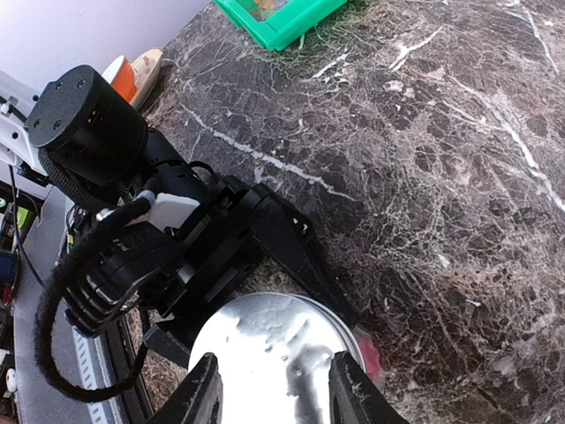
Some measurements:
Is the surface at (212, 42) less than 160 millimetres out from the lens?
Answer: no
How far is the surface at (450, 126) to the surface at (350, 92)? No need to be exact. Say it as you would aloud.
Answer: eighty-eight millimetres
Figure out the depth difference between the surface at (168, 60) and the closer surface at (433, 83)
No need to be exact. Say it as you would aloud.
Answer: two hundred eighty-five millimetres
